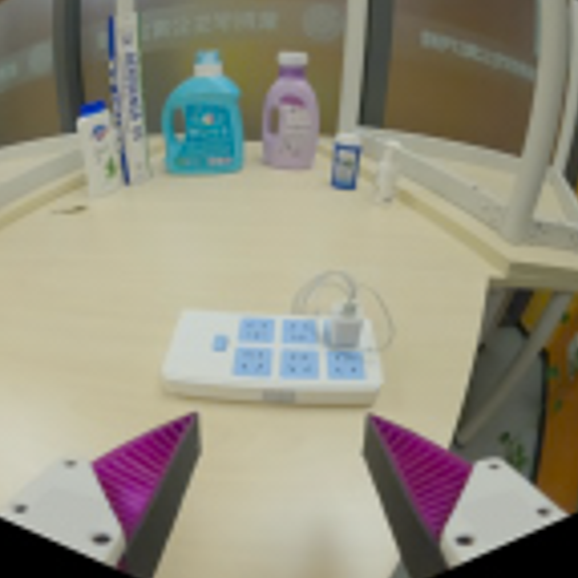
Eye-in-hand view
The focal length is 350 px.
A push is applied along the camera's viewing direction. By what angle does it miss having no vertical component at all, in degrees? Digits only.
39
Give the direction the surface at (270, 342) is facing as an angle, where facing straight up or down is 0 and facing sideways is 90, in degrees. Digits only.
2
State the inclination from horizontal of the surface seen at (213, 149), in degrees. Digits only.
86
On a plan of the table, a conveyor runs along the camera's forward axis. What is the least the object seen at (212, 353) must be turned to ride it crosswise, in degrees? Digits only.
0
